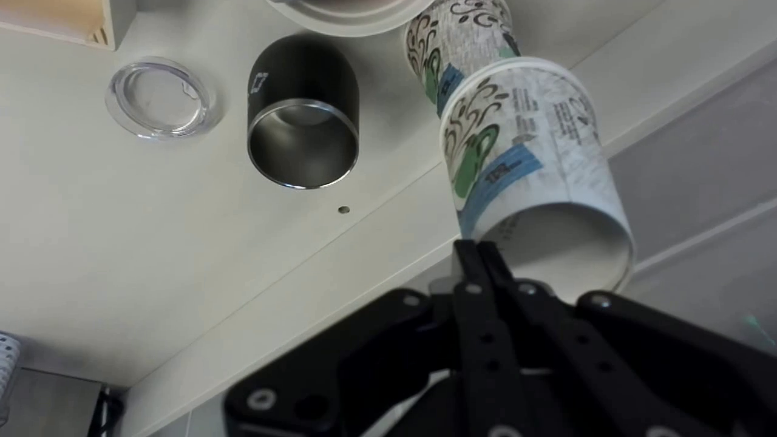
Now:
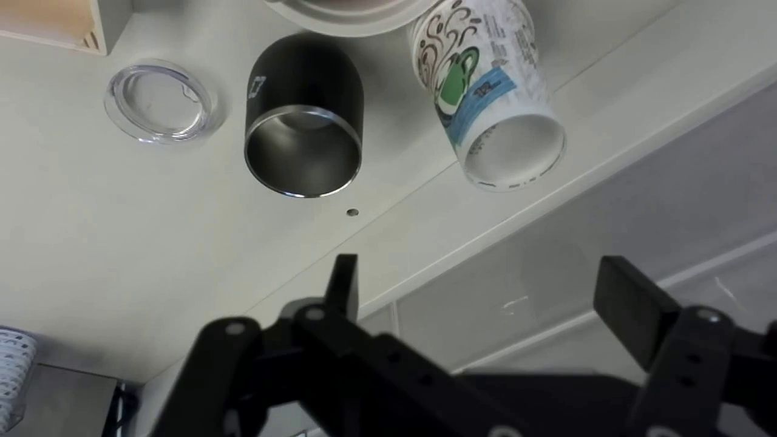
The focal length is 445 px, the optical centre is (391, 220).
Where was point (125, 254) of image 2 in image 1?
[117, 252]
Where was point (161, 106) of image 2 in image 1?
[161, 103]
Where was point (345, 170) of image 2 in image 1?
[343, 162]
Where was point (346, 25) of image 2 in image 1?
[343, 26]
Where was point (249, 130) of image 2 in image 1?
[252, 122]
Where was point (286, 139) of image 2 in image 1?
[284, 135]
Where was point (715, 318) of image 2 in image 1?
on the gripper
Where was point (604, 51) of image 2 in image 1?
[583, 55]
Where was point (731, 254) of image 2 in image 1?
[701, 241]
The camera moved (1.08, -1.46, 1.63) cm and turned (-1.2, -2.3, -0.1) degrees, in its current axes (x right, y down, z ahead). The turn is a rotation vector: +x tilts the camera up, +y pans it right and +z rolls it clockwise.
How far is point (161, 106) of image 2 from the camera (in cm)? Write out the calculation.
In image 1: (161, 103)
Lens distortion: small
With the camera's turn undone = (161, 103) rotated by (1.2, 2.3, 0.1) degrees = (182, 95)
Parallax in x = 182 − 161 = 21 px
Pixels from centre = 182 − 391 = -209 px
Depth = (focal length × move right − pixels from centre × move ahead) ÷ parallax = (445 × 1.08 − (-209) × 1.63) ÷ 21 = (480.6 − (-340.67)) ÷ 21 = 821.27 ÷ 21 = 39.1 cm
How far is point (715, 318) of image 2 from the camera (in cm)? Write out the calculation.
In image 1: it moves with the camera, so can't triangulate
Depth ≈ 11.3 cm
